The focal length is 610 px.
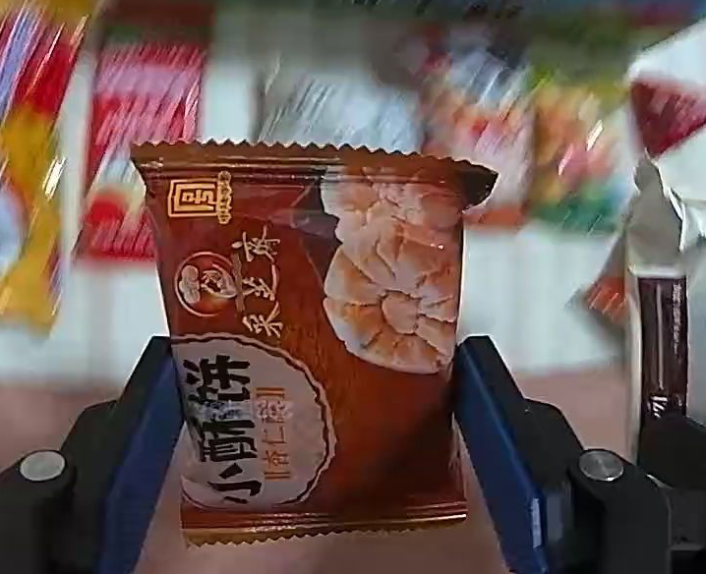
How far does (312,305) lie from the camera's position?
105 millimetres

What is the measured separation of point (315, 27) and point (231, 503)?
247 mm

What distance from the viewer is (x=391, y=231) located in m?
0.104

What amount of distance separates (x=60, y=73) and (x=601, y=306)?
1.047 feet

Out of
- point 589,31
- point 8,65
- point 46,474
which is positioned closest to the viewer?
point 46,474

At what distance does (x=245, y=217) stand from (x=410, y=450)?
54 mm

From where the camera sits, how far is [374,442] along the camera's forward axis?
0.113 metres

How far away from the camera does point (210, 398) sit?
0.108m

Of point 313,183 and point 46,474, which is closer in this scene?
point 46,474

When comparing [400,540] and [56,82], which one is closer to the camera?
[56,82]

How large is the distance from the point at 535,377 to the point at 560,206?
3.76 inches

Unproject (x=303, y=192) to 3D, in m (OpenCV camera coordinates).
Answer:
(-0.008, -0.016, 0.100)

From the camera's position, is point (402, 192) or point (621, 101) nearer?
point (402, 192)

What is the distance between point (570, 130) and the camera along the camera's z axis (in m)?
0.308

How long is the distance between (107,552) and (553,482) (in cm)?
5.9

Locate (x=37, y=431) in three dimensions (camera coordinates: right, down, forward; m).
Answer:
(-0.151, 0.076, 0.261)

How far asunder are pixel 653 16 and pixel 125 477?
0.307 m

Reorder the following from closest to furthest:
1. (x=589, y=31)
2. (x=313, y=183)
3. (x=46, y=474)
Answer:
(x=46, y=474)
(x=313, y=183)
(x=589, y=31)

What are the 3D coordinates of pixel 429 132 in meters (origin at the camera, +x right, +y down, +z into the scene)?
(0.039, -0.078, 0.297)

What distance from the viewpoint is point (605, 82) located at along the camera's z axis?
0.324 meters

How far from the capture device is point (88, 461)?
0.256ft

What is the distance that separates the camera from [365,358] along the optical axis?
0.109 metres

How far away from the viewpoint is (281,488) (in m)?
0.114
